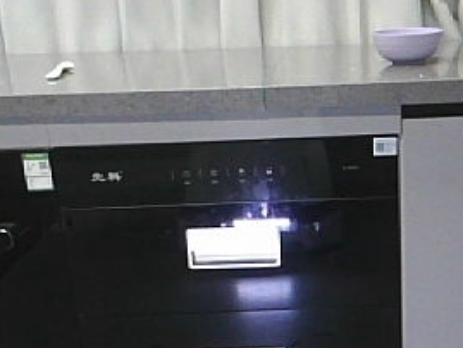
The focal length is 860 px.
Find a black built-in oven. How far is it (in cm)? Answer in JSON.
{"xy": [238, 262], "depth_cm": 153.4}
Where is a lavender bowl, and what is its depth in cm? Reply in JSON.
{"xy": [403, 47], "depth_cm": 156.9}
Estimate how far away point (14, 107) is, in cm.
142.2
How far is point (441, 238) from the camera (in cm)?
151.8
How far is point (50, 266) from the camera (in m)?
1.529
